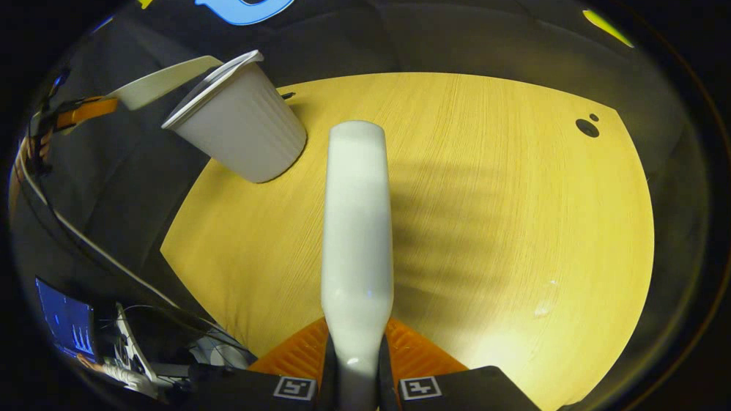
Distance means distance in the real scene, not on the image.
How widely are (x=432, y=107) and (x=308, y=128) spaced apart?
0.265m

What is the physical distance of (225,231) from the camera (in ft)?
1.375

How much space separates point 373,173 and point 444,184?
0.733 ft

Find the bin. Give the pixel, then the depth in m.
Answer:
(238, 124), 0.309 m

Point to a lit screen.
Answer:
(66, 307)

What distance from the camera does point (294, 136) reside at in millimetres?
413

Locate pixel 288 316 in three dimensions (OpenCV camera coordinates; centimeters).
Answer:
(-11.2, 18.5, 29.5)

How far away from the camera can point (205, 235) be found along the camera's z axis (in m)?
0.442

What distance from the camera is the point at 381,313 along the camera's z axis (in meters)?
0.094

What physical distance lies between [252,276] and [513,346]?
408mm

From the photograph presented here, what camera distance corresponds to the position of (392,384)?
66mm

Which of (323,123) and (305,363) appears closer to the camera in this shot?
(305,363)

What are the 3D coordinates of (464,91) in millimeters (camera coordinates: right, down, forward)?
(199, -259, 384)

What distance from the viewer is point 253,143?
353 mm

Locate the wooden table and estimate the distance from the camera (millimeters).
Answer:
(505, 204), 271 millimeters

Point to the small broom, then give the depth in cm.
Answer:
(356, 219), 10.6 cm

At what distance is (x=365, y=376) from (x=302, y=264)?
0.857 ft

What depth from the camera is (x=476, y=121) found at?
1.125 feet

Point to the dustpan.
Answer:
(165, 82)

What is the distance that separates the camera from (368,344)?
0.296 ft

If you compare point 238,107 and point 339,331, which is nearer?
point 339,331

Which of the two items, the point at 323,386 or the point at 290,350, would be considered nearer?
the point at 323,386
